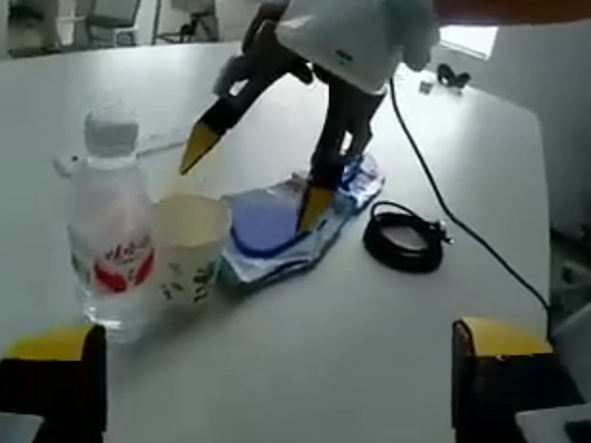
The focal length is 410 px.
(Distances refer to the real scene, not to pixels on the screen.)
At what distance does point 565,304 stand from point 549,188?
87.6cm

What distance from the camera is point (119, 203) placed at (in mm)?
224

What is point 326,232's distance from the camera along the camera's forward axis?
0.474 meters

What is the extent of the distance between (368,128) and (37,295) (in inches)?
12.18

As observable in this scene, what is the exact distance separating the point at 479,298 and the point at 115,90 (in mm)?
750

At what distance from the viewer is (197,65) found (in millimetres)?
1038

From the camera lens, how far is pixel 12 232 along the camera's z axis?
342 mm

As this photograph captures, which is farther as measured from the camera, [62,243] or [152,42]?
[152,42]

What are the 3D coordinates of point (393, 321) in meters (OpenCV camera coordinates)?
(0.095, 0.101, 0.381)

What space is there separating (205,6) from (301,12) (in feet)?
10.529

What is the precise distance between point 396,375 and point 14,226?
39.9cm

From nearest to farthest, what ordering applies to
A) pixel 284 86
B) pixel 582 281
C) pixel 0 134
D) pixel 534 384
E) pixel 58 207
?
1. pixel 534 384
2. pixel 58 207
3. pixel 0 134
4. pixel 284 86
5. pixel 582 281

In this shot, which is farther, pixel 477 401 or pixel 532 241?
pixel 532 241

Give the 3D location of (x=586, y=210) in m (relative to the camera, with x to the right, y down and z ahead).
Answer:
(1.527, 0.018, 1.722)

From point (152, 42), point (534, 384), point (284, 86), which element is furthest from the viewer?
point (152, 42)

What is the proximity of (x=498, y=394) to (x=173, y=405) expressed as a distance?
241 millimetres

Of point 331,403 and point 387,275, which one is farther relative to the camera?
point 387,275

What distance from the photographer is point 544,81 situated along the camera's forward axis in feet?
6.602

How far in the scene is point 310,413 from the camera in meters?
0.279

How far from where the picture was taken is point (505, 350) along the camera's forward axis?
0.090 metres

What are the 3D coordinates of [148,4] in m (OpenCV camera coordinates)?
(-1.338, -1.916, 3.066)

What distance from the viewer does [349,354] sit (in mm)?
337

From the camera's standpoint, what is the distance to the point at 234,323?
33.9 centimetres
